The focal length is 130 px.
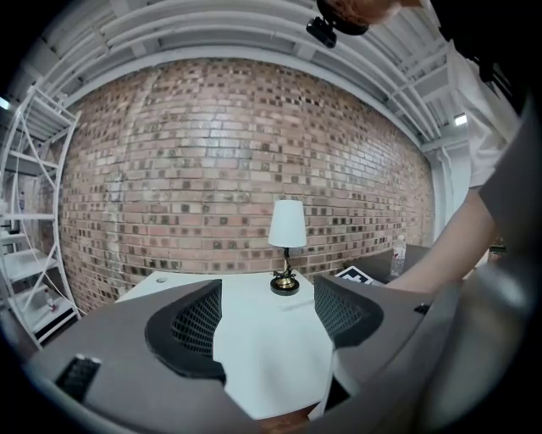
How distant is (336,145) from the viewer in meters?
0.810

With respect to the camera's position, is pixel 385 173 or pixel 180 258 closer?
pixel 180 258

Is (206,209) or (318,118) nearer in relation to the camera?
(206,209)

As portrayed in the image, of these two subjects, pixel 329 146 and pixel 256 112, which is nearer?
pixel 256 112

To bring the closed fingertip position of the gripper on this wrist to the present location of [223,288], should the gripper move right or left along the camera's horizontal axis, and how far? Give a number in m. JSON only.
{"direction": "left", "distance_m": 0.214}

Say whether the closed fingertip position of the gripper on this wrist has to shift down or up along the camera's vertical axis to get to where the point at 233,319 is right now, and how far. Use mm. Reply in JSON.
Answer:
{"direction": "down", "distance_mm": 276}

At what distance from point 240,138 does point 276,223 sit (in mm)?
532

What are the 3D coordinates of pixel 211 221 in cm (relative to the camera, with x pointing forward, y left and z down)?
(62.8, 30.1, 2.8)

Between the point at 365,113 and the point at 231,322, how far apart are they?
6.310 ft

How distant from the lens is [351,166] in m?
0.841

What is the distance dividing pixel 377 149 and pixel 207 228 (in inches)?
62.39

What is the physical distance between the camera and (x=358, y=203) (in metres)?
0.856

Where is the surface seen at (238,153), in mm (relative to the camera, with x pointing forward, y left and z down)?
(650, 170, -342)

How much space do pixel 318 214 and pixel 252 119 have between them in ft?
2.339

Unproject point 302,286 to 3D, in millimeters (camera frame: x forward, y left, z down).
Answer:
(533, -152, 325)

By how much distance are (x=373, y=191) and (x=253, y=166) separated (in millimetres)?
1013

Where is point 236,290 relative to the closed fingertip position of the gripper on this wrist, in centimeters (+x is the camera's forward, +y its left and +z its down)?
(39.0, 15.0, 26.8)

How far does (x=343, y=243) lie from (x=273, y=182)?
63.8cm

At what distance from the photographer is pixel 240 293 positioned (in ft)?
1.575

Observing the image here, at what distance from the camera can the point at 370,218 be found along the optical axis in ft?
2.938

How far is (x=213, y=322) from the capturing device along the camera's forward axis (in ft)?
0.230

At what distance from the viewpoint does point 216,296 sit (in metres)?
0.079

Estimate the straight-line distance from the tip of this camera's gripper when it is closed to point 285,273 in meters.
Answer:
0.458

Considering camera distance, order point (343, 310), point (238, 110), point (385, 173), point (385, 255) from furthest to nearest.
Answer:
point (385, 173) > point (385, 255) > point (238, 110) > point (343, 310)

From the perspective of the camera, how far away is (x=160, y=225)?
564mm

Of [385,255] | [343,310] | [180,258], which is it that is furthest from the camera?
[385,255]

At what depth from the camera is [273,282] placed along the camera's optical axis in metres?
0.523
